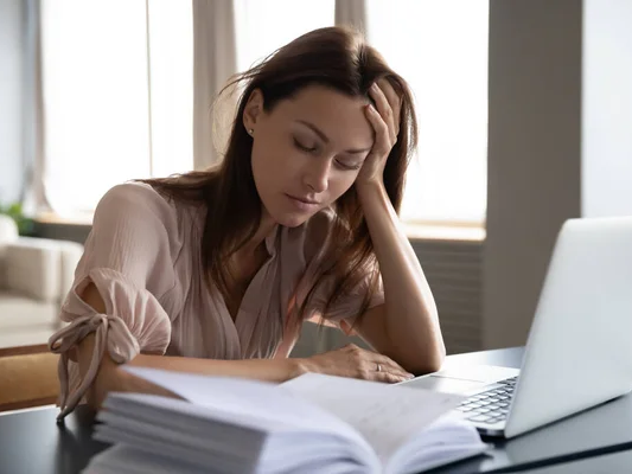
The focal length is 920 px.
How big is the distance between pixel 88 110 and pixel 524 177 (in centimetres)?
405

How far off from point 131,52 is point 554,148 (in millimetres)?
3720

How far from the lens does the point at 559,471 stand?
0.90 metres

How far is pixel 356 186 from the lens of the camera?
1788 mm

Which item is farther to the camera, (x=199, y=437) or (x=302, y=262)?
(x=302, y=262)

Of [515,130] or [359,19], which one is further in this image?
[359,19]

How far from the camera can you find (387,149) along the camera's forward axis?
167cm

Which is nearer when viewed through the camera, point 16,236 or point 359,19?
point 359,19

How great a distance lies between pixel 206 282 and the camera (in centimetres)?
167

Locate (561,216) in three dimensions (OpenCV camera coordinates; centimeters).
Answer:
(76, -6, 285)

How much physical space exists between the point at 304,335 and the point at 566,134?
1841 millimetres

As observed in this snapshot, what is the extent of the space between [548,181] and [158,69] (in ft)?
10.6

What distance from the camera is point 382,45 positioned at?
3829 millimetres

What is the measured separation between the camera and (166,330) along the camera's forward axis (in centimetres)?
143

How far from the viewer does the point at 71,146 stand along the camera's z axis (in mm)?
6404

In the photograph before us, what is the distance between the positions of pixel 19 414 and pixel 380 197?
84 cm

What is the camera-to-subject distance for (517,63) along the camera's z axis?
2.95 metres

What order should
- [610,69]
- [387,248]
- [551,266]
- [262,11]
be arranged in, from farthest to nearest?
[262,11]
[610,69]
[387,248]
[551,266]

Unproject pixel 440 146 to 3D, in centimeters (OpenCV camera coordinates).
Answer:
(50, -36, 369)

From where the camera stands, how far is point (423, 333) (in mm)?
1648

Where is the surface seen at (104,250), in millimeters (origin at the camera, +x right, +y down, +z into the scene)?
(-329, 21, 1441)

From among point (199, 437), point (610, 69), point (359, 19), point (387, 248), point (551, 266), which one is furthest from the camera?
point (359, 19)

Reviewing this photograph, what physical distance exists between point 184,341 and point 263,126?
0.41 meters
